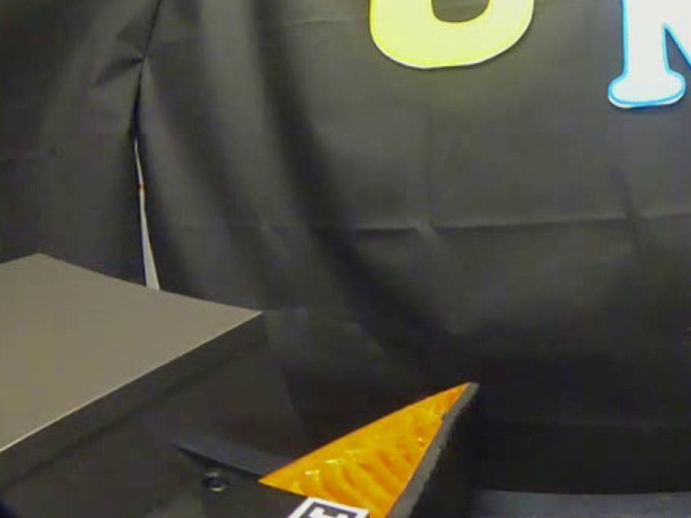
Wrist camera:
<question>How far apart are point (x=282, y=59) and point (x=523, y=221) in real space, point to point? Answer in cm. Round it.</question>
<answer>Just about 54 cm.</answer>
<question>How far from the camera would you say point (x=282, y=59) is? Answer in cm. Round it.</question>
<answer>Close to 88 cm.</answer>
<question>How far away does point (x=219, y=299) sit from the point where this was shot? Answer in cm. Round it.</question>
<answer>Depth: 102 cm.</answer>
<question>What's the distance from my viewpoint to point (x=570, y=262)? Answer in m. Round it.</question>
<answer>Around 0.70 m.</answer>
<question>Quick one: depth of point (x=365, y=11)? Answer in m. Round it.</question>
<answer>Estimated at 0.81 m.</answer>
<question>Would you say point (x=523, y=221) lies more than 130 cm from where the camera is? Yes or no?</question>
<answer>No</answer>
